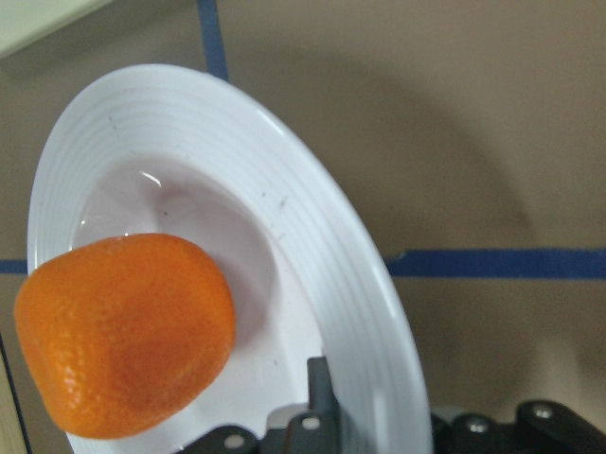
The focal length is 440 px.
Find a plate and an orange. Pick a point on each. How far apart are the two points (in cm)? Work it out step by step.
Plate: pixel (161, 147), depth ≈ 13.9 cm
Orange: pixel (125, 319), depth ≈ 12.8 cm
Offset across the image ≈ 5.2 cm
Depth offset = 13.9 − 12.8 = 1.1 cm
Total distance = √(offset across the image² + depth offset²) = √(5.2² + 1.1²) = 5.3 cm
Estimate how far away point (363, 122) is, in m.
0.152
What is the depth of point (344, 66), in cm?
15.1
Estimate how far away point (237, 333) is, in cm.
17.4
